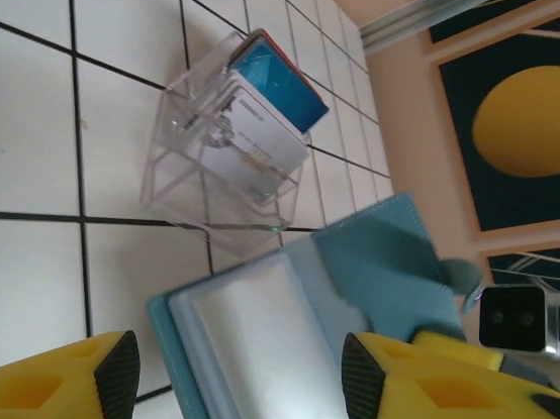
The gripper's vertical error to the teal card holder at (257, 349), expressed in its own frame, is 7 centimetres down.
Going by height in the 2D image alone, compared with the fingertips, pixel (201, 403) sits lower.
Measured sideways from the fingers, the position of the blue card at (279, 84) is 3 centimetres to the right.
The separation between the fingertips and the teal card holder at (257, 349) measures 9 centimetres.
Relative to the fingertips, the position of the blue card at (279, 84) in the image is higher.
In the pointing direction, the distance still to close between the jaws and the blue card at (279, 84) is 22 centimetres.
